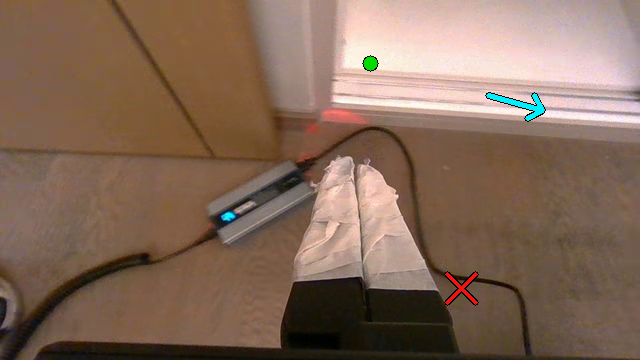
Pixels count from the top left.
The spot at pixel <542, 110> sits 77.6 cm from the camera.
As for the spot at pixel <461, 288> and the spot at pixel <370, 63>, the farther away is the spot at pixel <370, 63>.
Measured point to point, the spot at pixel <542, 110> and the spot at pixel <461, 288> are 47.1 cm apart.
